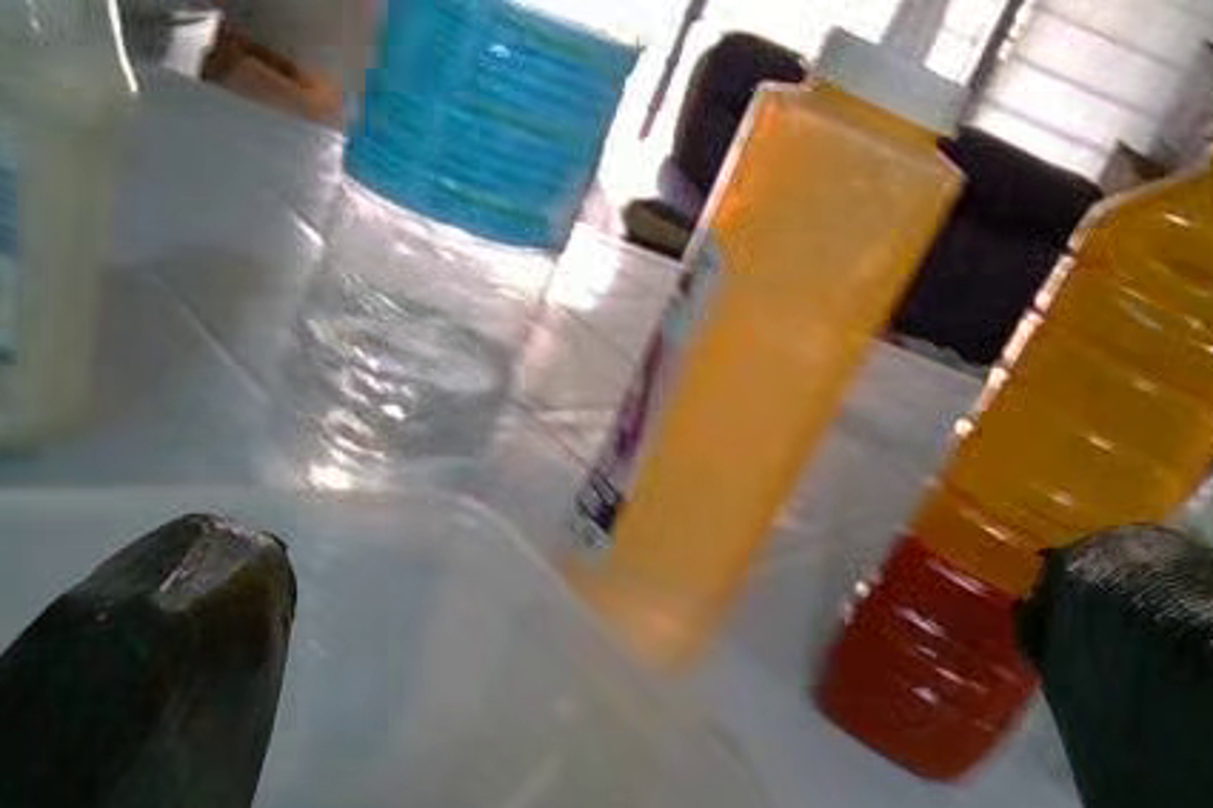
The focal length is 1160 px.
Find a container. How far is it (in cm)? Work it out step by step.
Location: (1151, 338)
Edge pixels: (1011, 349), (1198, 481)
Size in the image = √((1198 − 1011)² + (481 − 349)²) = 229 px
Real size ≈ 5.7 cm
Distance from the camera = focal length × real size ÷ size in the image = 1160 × 5.7 ÷ 229 = 28.9 cm
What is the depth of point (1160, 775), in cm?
7.9
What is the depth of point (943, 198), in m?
0.27
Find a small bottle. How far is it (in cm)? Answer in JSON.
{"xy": [4, 81], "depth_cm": 24.5}
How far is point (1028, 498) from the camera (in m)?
0.31
